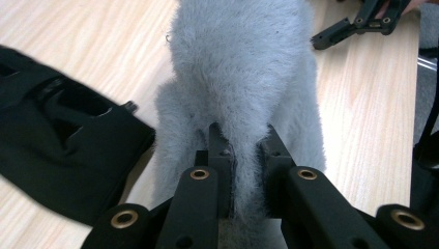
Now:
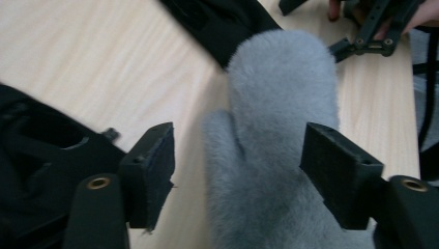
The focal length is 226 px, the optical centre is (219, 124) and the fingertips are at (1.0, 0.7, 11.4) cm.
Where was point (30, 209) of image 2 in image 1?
[69, 163]
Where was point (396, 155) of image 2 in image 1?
[391, 129]
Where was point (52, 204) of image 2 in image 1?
[85, 160]
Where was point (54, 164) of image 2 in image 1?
[86, 129]
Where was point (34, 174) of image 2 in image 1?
[71, 136]
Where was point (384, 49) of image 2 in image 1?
[382, 27]
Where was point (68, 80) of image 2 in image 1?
[93, 60]
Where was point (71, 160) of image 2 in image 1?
[99, 126]
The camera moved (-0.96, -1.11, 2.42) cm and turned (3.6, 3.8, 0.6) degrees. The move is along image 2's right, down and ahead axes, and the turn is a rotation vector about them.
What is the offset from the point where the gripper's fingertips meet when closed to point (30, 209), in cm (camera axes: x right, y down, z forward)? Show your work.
Same point in image 1: (69, 163)
Lens distortion: small
Without the rotation = (69, 163) rotated by (-3.6, -3.8, -0.6) degrees = (45, 182)
Disparity in y = 182 - 209 = -27 px
Pixels from centre = 182 - 124 = 58 px
Depth = (focal length · move down - pixels from centre · move ahead) / disparity = (226 · (-1.11) - 58 · 2.42) / (-27) = (-250.86 - 140.36) / (-27) = -391.22 / (-27) = 14.5 cm
Right of the camera ≈ -12.3 cm
Down from the camera ≈ 5.5 cm
Offset = (right, down, depth) - fingertips = (-12.3, 5.5, 14.5) - (1.0, 0.7, 11.4) = (-13.3, 4.8, 3.1) cm
Would closing now pinch that exact spot? no
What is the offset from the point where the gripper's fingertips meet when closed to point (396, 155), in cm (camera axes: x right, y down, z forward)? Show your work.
Same point in image 1: (391, 129)
Lens distortion: small
Without the rotation = (391, 129) rotated by (-3.6, -3.8, -0.6) degrees = (369, 141)
Disparity in x = 369 - 396 = -27 px
Pixels from centre = 369 - 219 = 150 px
Depth = (focal length · move right - pixels from centre · move ahead) / disparity = (226 · (-0.96) - 150 · 2.42) / (-27) = (-216.96 - 363) / (-27) = -579.96 / (-27) = 21.5 cm
Right of the camera ≈ 17.0 cm
Down from the camera ≈ 2.9 cm
Offset = (right, down, depth) - fingertips = (17.0, 2.9, 21.5) - (1.0, 0.7, 11.4) = (16.0, 2.2, 10.1) cm
Would closing now pinch that exact spot? no
